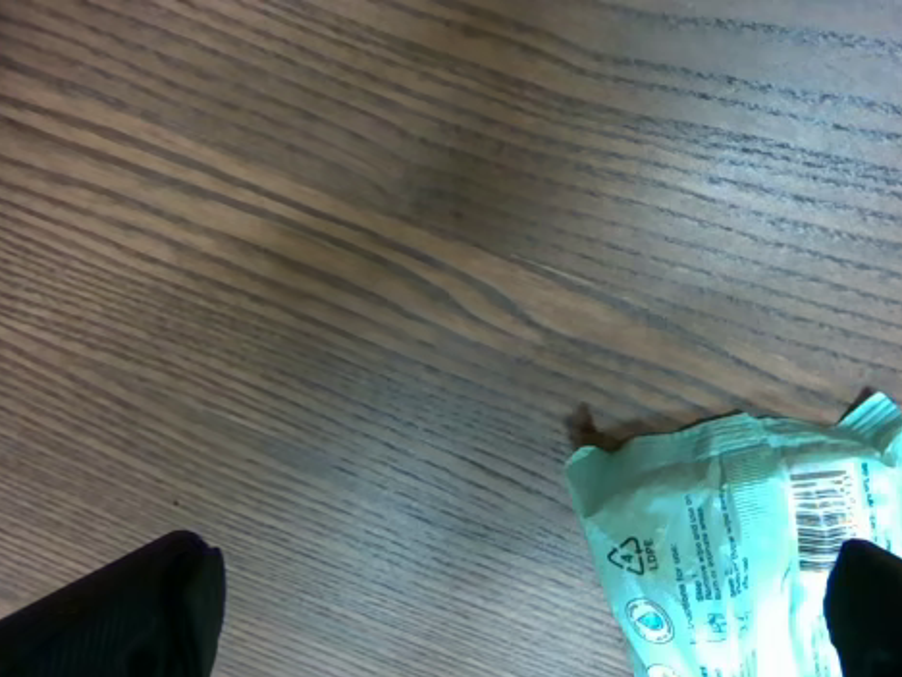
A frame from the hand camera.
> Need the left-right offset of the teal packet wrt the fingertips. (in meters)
right: 0.050
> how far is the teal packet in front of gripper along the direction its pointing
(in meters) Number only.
0.044
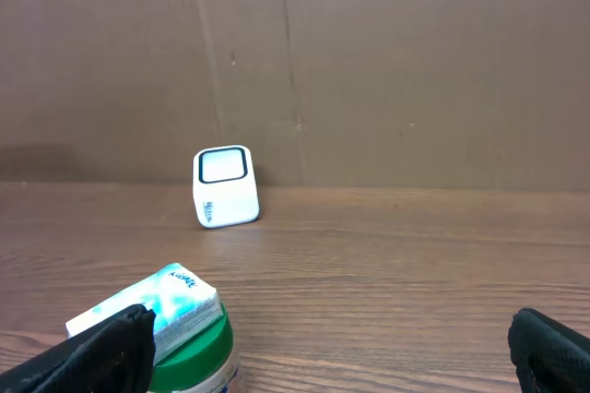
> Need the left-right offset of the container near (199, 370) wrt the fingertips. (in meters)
left: 0.090
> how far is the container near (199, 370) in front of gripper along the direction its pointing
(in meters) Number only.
0.083
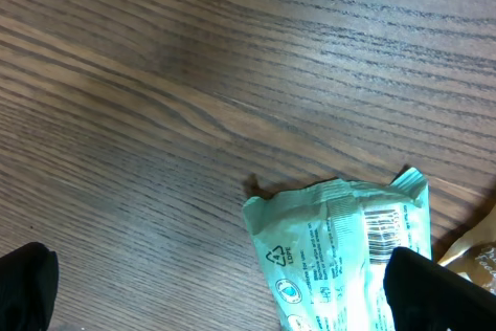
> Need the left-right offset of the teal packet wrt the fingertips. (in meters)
right: 0.050
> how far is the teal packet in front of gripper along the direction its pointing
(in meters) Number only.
0.044
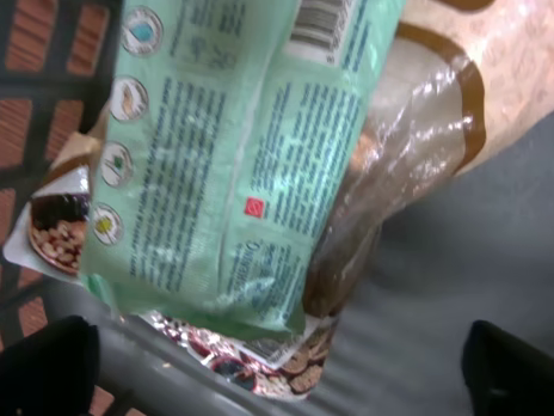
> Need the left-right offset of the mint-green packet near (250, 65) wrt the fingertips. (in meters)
left: 0.005
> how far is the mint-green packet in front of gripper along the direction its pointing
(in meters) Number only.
0.031
